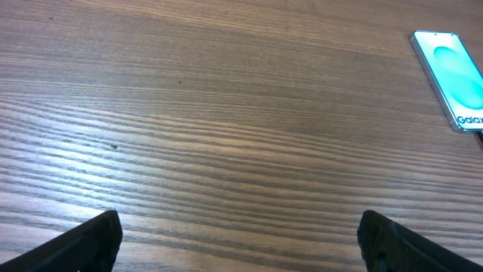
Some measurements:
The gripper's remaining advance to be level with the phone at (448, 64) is 0.24 m.
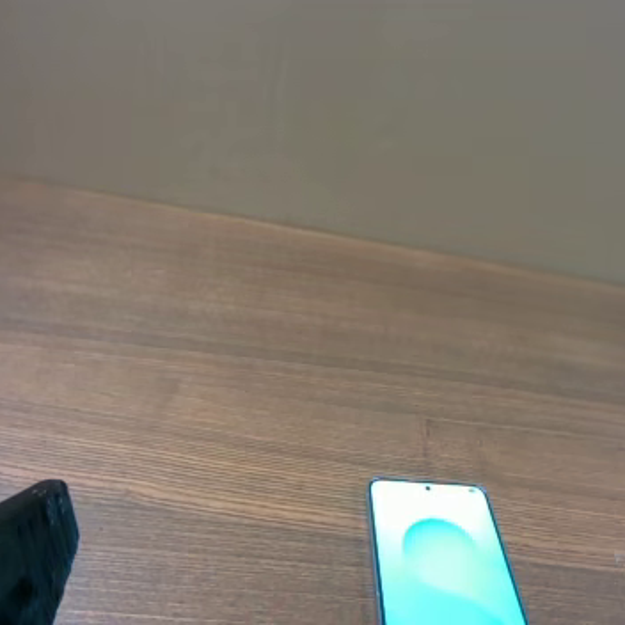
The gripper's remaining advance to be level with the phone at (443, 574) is 0.13 m.
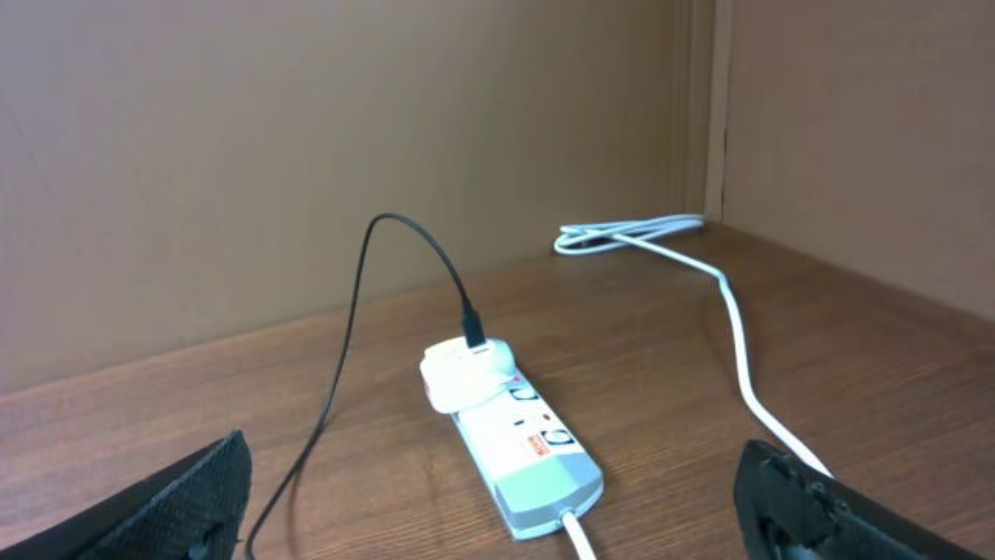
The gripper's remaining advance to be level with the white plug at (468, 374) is 0.23 m.
